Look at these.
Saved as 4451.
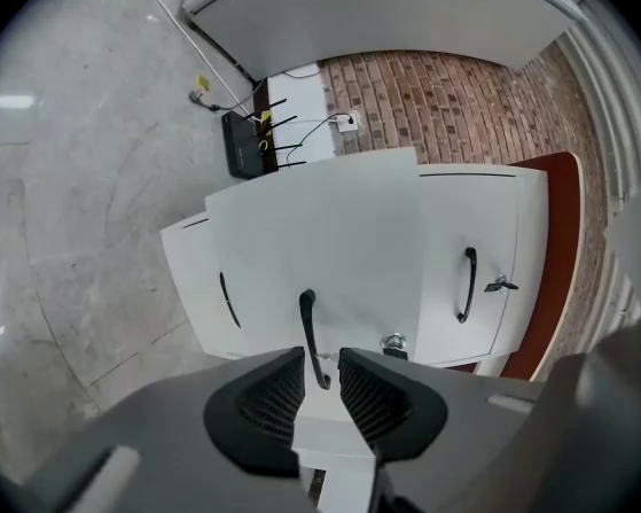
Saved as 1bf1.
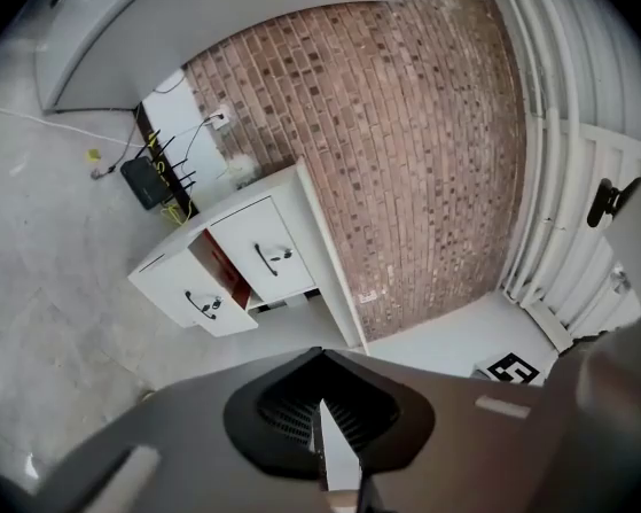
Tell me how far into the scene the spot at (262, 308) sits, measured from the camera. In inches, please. 52.6 in
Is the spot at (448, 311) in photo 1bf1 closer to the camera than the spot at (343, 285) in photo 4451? No
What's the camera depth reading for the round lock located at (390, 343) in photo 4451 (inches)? 5.3 in
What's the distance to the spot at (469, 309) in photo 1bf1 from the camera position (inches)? 64.3 in
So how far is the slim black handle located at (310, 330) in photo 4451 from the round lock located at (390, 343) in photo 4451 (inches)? 2.8 in
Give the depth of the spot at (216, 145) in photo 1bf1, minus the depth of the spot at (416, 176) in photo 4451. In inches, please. 25.6 in
